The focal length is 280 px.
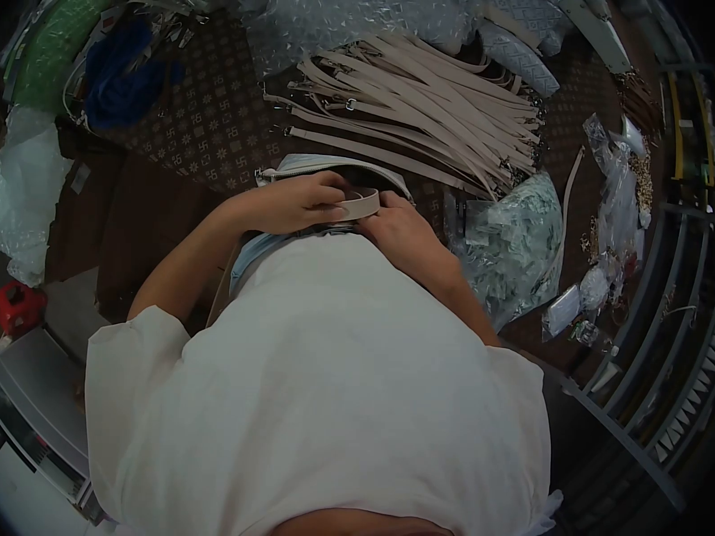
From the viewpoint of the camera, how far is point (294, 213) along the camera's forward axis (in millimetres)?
266

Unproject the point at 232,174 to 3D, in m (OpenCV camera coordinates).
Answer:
(-0.237, -0.179, 0.464)

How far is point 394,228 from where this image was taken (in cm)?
30.3

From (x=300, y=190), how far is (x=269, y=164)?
0.868ft

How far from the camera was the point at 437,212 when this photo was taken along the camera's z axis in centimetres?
52.8

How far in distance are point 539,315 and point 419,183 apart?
1.579 ft

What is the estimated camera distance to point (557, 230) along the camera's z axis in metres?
0.49

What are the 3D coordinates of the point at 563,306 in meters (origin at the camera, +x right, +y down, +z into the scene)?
(0.576, 0.104, 0.602)

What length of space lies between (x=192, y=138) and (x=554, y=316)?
977mm

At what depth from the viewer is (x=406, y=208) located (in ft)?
1.06

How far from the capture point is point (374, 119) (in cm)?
45.4

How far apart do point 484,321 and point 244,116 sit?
0.54 metres

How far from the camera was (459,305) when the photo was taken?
299 millimetres

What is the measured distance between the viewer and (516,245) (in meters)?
0.48

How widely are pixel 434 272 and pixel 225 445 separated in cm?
25.4

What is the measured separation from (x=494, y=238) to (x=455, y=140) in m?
0.21

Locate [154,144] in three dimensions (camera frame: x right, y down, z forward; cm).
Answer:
(-42.3, -26.4, 41.6)

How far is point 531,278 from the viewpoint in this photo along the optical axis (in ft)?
1.68
